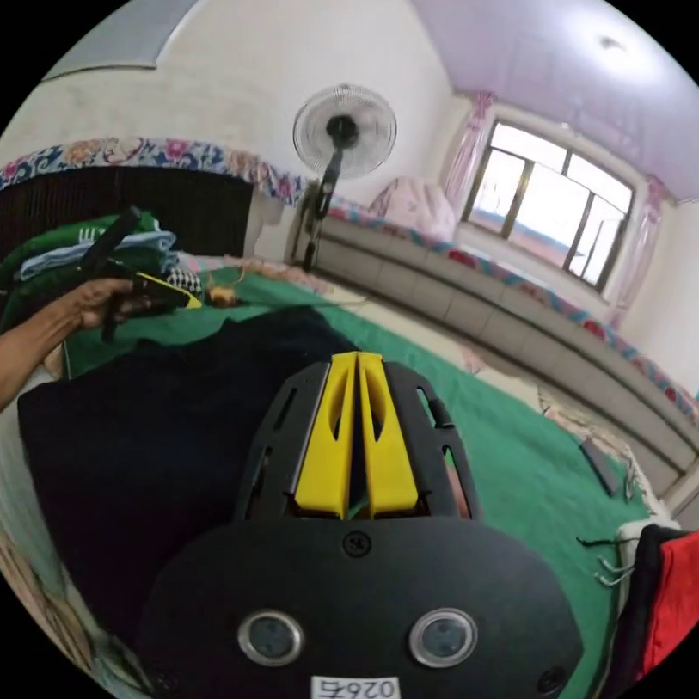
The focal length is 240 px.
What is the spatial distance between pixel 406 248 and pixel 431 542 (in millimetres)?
1699

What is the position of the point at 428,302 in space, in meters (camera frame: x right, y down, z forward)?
(0.534, -0.325, 1.569)

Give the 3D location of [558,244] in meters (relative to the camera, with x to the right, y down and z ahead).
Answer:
(2.985, -1.574, 2.497)

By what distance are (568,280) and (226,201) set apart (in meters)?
3.96

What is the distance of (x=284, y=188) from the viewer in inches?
57.74

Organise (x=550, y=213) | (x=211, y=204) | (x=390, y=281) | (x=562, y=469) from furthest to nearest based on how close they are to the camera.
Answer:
(x=550, y=213)
(x=390, y=281)
(x=211, y=204)
(x=562, y=469)

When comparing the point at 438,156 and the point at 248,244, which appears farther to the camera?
the point at 438,156

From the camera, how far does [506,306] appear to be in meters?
1.30

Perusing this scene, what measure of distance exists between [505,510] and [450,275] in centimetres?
140.2

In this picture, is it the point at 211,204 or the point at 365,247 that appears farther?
the point at 365,247

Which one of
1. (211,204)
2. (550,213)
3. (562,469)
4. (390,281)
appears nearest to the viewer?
(562,469)

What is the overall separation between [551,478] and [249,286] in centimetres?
123.2

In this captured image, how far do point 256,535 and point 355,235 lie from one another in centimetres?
185.7

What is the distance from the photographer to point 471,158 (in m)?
2.59

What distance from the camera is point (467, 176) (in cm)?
276.2

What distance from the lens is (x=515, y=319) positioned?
1293 millimetres

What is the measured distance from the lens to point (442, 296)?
1508 millimetres

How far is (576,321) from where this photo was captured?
3.507ft

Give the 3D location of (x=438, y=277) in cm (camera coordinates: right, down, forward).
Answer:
(58.2, -48.0, 148.3)

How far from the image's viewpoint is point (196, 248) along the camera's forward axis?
117.9 centimetres

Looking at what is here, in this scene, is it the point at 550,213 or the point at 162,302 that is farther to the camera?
the point at 550,213

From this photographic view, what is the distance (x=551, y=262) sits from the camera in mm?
2558

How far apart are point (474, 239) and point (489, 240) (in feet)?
0.76
